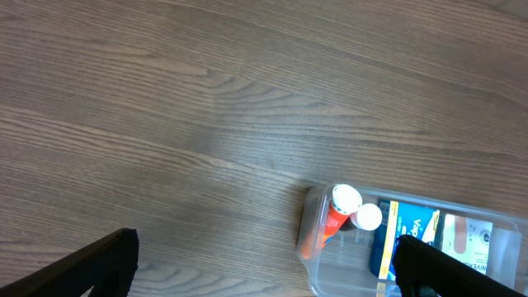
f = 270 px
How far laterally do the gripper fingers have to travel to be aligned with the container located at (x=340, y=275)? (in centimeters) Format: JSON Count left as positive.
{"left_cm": -11.3}
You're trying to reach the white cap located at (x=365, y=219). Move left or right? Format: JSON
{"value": "right"}
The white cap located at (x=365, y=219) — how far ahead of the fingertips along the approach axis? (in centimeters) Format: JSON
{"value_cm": 16.0}
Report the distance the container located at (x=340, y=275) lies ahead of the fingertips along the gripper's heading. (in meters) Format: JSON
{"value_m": 0.205}
